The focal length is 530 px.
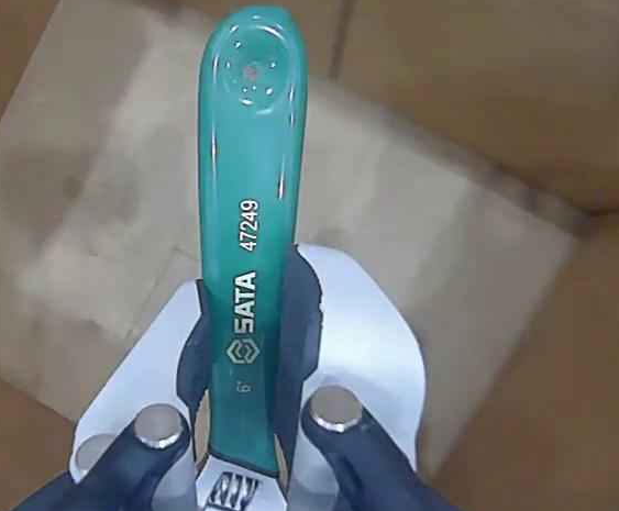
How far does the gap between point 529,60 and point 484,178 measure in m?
0.100

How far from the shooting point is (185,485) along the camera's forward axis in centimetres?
8.3

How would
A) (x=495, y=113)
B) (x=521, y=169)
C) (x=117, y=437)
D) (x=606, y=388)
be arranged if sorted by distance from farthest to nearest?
(x=521, y=169) > (x=495, y=113) > (x=606, y=388) > (x=117, y=437)

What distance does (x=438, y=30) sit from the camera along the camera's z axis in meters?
0.178

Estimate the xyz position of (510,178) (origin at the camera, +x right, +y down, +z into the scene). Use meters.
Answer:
(0.094, -0.036, 0.265)

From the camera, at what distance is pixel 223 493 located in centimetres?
13.1

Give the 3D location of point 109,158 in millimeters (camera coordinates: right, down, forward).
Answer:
(-105, -49, 266)

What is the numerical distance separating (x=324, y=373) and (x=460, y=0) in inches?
4.64

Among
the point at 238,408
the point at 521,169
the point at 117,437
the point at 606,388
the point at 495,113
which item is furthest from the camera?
the point at 521,169

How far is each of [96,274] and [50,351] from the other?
0.160ft

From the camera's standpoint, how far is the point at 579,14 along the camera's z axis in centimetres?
13.7

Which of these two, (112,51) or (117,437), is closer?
(117,437)

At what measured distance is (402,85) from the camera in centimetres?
23.3

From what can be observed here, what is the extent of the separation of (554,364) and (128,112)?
0.762ft

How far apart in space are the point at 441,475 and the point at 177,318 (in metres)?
0.199

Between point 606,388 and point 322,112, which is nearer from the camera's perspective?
point 606,388

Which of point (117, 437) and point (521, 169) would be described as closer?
point (117, 437)

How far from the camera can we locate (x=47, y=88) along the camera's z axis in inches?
10.41

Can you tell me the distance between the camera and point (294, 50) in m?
0.108

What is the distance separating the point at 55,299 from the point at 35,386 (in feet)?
0.158

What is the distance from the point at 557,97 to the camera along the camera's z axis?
0.590 ft

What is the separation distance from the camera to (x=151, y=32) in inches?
10.45

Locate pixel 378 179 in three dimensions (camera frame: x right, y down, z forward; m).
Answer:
(0.031, -0.036, 0.268)
